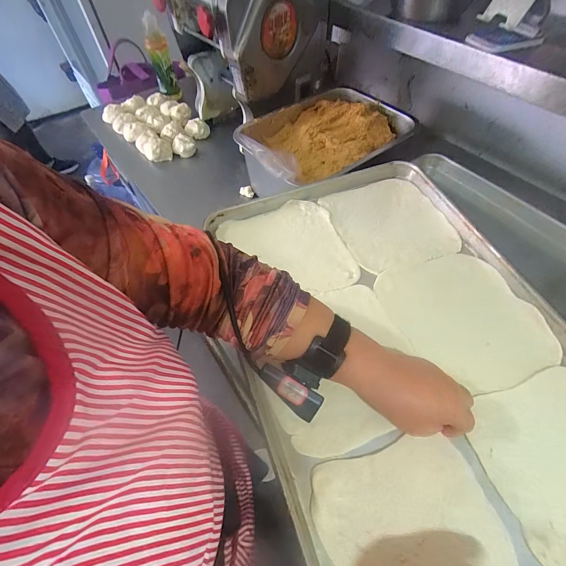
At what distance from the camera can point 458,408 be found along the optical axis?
0.976ft

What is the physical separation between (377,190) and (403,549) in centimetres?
51.0

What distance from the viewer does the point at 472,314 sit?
16.80 inches

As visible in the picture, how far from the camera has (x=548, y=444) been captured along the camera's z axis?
0.338 meters

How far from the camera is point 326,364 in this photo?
292mm

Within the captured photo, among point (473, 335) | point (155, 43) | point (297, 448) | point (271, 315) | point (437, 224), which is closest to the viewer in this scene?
point (271, 315)

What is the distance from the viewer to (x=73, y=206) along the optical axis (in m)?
0.193

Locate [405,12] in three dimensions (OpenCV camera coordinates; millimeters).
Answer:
(281, -618, 686)

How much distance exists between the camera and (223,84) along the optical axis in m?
0.857

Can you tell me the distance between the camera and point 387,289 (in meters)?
0.447

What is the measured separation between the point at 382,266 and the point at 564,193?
0.679 meters

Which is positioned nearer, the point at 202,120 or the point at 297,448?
the point at 297,448

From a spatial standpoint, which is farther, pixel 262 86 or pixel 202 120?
pixel 202 120

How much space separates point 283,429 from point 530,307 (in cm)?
37.7

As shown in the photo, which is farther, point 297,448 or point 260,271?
point 297,448

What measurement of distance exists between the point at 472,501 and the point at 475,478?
0.90 inches

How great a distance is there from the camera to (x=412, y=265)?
0.469 meters

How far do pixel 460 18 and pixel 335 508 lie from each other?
0.925 meters

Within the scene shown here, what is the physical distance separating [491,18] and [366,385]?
0.643 metres

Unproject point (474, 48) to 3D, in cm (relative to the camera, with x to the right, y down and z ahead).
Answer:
(33.0, -40.4, 51.8)

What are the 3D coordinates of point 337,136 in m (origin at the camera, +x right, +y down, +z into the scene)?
(0.123, -0.330, 0.679)

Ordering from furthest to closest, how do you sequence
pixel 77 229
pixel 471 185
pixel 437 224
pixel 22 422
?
pixel 471 185, pixel 437 224, pixel 77 229, pixel 22 422

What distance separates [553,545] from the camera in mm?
290
